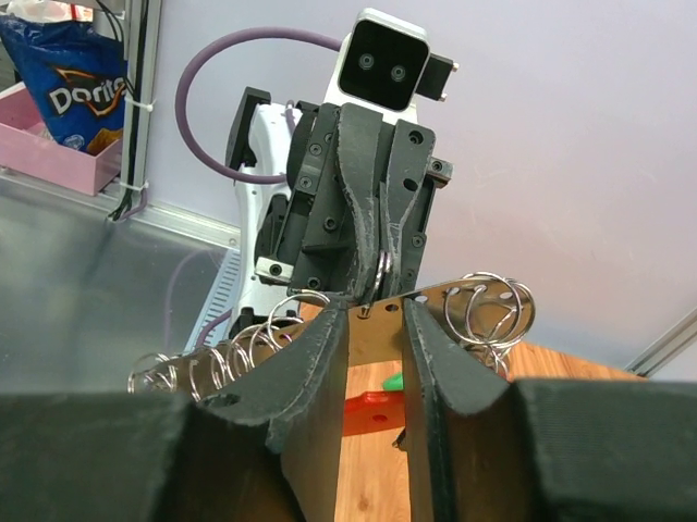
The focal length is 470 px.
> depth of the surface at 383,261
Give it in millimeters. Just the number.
161
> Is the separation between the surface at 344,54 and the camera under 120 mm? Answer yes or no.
no
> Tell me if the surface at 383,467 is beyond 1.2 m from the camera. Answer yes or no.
no
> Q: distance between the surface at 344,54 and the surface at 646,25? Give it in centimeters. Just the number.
52.1
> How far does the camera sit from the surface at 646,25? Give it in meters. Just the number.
0.556
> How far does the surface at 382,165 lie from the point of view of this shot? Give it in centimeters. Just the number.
22.1
